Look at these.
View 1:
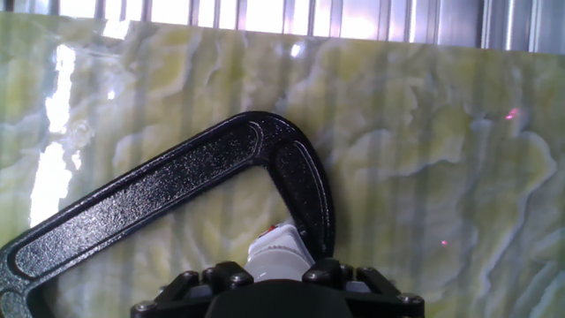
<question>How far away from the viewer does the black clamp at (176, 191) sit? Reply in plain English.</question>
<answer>The black clamp at (176, 191) sits about 0.321 m away.</answer>
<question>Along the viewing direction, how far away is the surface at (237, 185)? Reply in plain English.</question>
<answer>Roughly 0.333 m.</answer>
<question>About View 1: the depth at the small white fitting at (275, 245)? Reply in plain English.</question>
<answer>Somewhere near 0.270 m.</answer>
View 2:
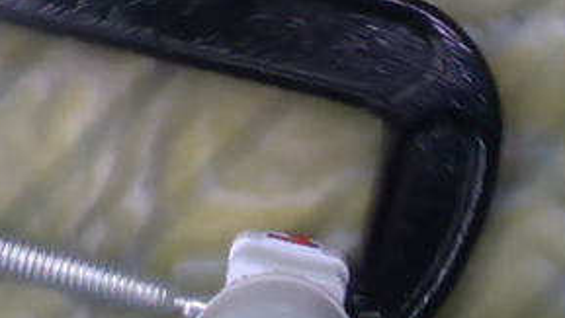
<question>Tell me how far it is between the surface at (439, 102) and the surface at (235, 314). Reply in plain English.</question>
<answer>Somewhere around 0.116 m.</answer>
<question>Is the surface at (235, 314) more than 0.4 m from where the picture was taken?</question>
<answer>no</answer>
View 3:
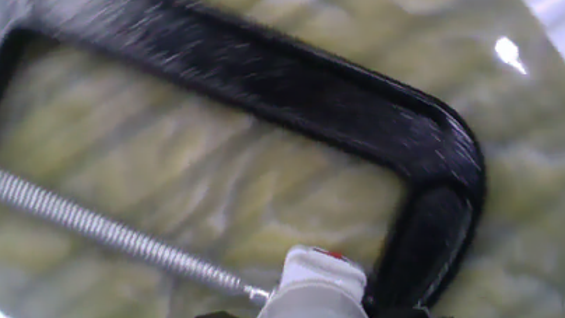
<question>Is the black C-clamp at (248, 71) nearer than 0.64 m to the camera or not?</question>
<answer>yes</answer>
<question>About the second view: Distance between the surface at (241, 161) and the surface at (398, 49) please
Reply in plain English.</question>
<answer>That's roughly 0.072 m.</answer>
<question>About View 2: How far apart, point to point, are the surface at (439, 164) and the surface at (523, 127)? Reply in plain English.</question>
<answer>0.039 m or so.</answer>
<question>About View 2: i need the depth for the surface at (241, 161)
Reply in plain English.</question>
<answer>Close to 0.331 m.</answer>
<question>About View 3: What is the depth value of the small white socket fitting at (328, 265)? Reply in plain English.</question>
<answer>Roughly 0.312 m from the viewpoint.</answer>
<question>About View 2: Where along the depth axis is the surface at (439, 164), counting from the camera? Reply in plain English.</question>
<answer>It's 0.314 m away.</answer>
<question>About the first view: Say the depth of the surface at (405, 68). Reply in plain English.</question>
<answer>That's 0.328 m.</answer>
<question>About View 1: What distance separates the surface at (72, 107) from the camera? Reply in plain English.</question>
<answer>Maybe 0.336 m.</answer>
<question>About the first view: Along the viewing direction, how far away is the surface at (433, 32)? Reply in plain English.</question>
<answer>Around 0.330 m.</answer>
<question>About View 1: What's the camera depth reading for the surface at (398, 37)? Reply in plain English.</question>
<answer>Close to 0.330 m.</answer>
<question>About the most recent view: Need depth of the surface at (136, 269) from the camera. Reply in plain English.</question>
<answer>Roughly 0.345 m from the viewpoint.</answer>
